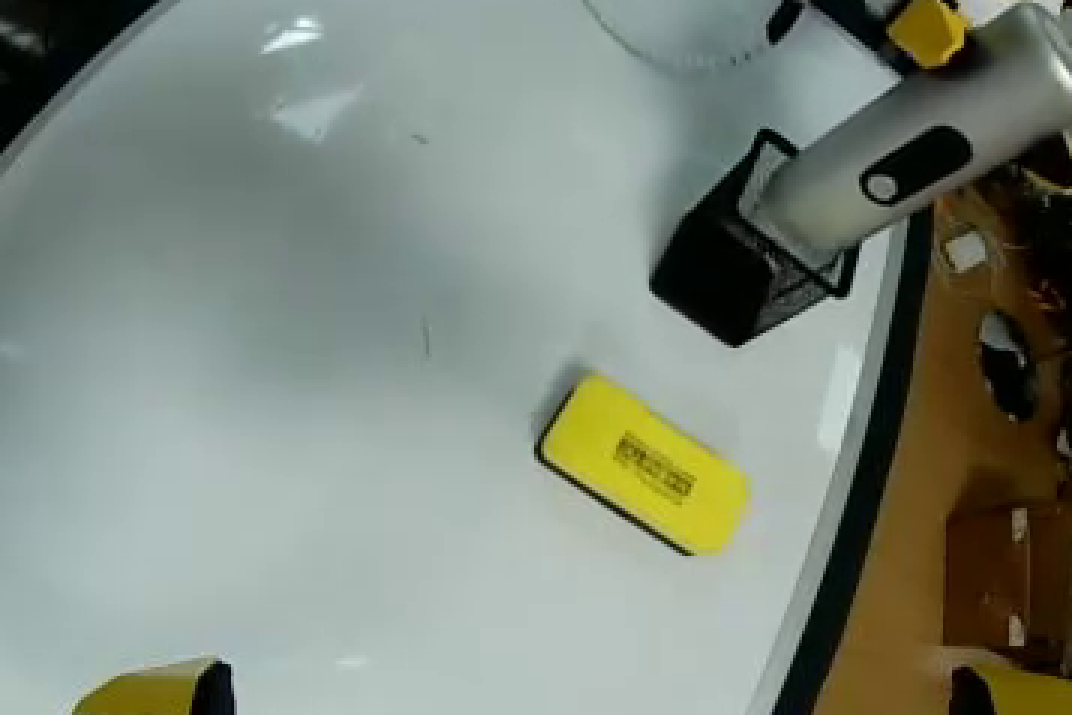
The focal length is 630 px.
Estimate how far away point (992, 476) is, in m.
1.591
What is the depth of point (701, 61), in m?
0.452
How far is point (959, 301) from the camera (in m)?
1.723
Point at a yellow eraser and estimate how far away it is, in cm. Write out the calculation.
Pixel: (608, 440)
Endpoints: (558, 410), (733, 526)
Span in pixels = √((733 − 558)² + (526 − 410)²) = 210 px
Physical span ≈ 11.1 cm
Distance from the camera = focal length × physical span ÷ span in pixels = 630 × 11.1 ÷ 210 = 33.3 cm
